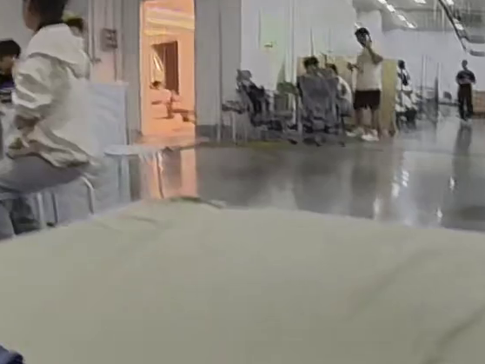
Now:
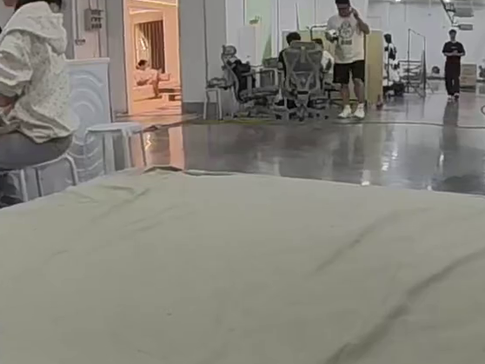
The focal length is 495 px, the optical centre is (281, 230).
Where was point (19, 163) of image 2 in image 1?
[36, 185]
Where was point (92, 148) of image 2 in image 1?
[108, 170]
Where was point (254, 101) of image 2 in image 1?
[267, 125]
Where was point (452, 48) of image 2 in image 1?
[465, 76]
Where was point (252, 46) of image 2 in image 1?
[267, 70]
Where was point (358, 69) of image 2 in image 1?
[373, 97]
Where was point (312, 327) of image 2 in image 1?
out of view
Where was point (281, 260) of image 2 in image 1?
[310, 302]
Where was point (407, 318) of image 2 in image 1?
out of view
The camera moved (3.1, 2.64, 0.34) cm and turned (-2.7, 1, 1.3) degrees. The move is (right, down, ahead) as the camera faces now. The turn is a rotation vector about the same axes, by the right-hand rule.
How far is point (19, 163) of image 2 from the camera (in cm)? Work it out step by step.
Match in image 1: (36, 185)
Lens distortion: too large to triangulate
Estimated depth ~ 161.5 cm
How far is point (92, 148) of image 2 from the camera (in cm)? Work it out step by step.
Match in image 1: (108, 170)
Lens distortion: too large to triangulate
Estimated depth ~ 282.7 cm
